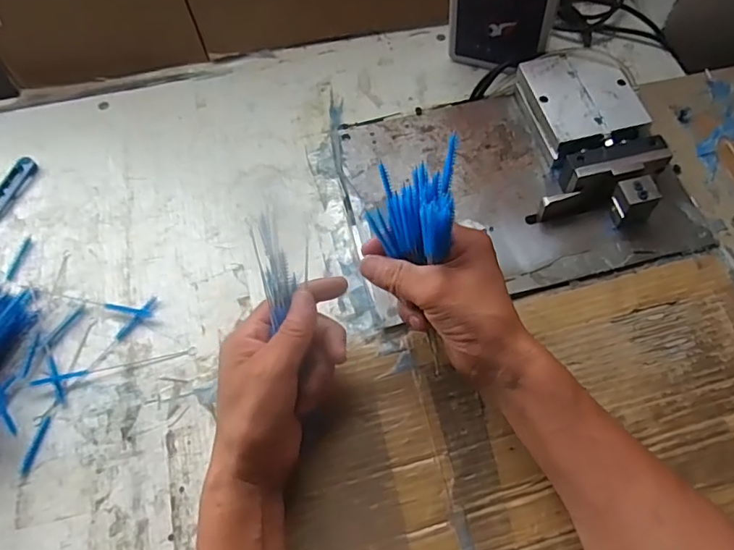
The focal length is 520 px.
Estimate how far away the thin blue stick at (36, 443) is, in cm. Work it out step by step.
Endpoints: (48, 415), (21, 477)
Actual span ≈ 5.3 cm
Span in pixels = sqrt((48 - 21)^2 + (477 - 415)^2) = 68 px
Distance = focal length * actual span / span in pixels = 520 * 5.3 / 68 = 40.5 cm
